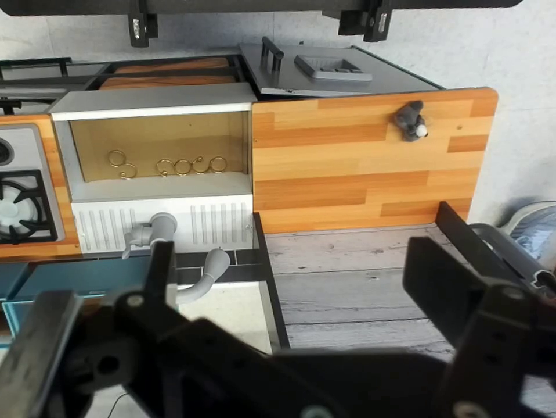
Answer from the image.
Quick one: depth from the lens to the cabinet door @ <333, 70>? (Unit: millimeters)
861 millimeters.
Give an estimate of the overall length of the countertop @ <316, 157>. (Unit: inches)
Best guess, 16.8 inches.
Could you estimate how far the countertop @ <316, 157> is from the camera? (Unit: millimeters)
772 millimeters from the camera.
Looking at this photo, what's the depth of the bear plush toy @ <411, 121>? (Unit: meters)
Roughly 0.722 meters.
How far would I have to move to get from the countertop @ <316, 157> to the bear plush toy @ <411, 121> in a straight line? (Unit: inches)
Around 6.6 inches.
